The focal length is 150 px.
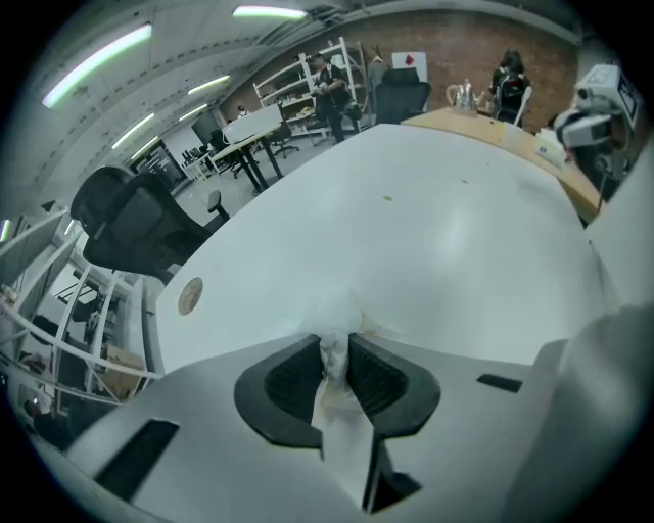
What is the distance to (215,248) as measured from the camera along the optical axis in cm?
21.1

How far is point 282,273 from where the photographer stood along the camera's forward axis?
155mm

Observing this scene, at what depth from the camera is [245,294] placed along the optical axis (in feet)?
0.490

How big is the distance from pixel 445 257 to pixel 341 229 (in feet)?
0.360

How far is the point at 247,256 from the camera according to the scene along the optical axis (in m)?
0.181

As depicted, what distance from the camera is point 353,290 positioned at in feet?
0.420

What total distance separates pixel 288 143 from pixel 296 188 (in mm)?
4296

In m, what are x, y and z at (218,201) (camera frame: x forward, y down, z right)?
(0.717, -0.326, -0.631)

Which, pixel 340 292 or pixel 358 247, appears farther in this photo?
pixel 358 247

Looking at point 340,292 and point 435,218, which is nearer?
point 340,292

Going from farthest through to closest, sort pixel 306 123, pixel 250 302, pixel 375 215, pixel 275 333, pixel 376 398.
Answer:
pixel 306 123
pixel 375 215
pixel 250 302
pixel 275 333
pixel 376 398

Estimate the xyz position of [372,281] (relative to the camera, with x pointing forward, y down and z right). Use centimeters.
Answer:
(12.9, 1.8, 3.5)

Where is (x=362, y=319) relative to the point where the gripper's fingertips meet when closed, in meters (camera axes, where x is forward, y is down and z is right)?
(0.004, -0.008, 0.016)

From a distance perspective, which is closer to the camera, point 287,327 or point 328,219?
point 287,327

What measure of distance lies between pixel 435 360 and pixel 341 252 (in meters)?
0.117

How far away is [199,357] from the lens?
11.7cm

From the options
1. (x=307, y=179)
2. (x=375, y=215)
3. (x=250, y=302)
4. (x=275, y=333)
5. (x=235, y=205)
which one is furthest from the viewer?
(x=235, y=205)

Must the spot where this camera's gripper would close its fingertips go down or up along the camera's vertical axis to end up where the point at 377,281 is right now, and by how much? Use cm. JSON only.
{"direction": "up", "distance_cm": 3.5}

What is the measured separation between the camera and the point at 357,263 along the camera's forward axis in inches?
5.62

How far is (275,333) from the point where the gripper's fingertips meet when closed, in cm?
5.7

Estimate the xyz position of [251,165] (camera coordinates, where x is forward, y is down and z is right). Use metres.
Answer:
(1.639, -1.186, -1.000)

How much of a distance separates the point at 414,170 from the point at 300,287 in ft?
0.827

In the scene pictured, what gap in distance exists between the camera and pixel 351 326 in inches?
4.45

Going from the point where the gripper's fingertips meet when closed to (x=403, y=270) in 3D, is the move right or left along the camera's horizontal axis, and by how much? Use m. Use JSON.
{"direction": "right", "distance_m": 0.055}

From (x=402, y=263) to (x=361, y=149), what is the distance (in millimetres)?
306

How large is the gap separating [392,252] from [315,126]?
3.533 metres

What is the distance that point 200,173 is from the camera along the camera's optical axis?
12.157 ft
